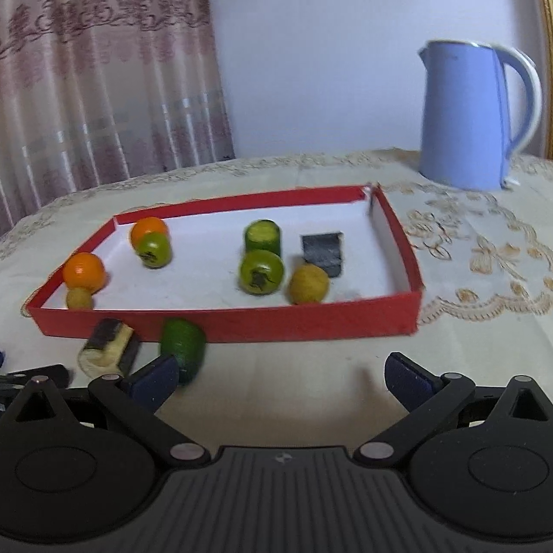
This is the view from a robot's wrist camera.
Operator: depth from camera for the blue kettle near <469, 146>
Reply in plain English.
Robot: The depth of the blue kettle near <469, 146> is 38.2 centimetres.
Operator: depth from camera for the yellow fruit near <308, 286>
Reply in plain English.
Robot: The depth of the yellow fruit near <308, 286> is 22.0 centimetres.
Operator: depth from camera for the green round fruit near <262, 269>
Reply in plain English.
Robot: The depth of the green round fruit near <262, 269> is 23.4 centimetres.
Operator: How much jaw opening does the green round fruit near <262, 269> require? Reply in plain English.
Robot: The width of the green round fruit near <262, 269> is 3.3 centimetres.
